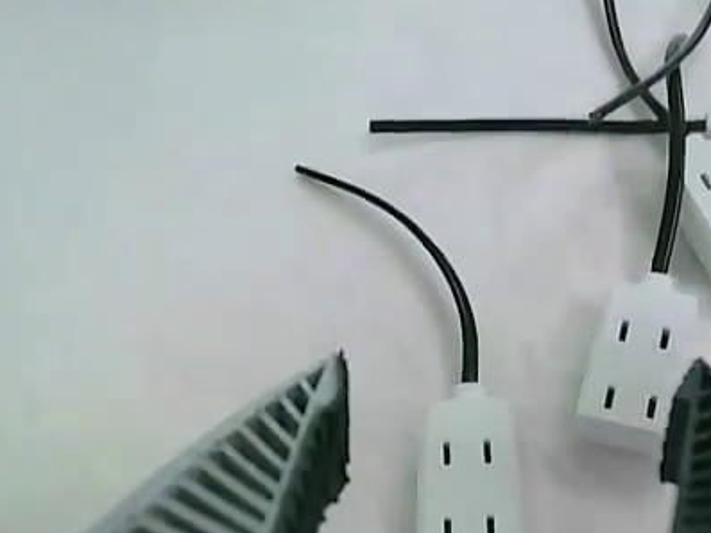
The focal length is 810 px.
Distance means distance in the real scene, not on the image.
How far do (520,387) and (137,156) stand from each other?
199mm

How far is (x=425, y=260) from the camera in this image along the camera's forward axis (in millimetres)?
294

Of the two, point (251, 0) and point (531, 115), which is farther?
point (251, 0)

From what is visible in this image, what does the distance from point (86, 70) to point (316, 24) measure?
11.6cm

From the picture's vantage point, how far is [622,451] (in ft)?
0.795

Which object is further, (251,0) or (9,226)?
(251,0)

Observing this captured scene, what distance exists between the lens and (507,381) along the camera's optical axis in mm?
262

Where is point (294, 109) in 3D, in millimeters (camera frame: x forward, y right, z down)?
(351, -26, -68)

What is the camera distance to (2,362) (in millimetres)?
318

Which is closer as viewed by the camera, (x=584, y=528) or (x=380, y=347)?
(x=584, y=528)

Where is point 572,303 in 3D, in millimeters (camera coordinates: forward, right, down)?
(271, 73, 12)

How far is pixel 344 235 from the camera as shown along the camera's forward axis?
0.309 metres

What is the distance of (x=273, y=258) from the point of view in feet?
1.022

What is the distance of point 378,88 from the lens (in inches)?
13.55

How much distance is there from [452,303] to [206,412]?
3.65 inches

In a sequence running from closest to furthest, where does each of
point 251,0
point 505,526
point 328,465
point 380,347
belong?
point 328,465 → point 505,526 → point 380,347 → point 251,0

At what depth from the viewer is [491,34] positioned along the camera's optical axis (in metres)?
0.345

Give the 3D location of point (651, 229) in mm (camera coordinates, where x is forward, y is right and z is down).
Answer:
(277, 103, -13)

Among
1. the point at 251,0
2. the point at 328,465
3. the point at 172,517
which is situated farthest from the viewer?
the point at 251,0

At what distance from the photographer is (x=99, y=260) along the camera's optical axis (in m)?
0.333

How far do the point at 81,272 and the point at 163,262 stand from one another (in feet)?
0.116

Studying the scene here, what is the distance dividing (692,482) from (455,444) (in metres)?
0.137
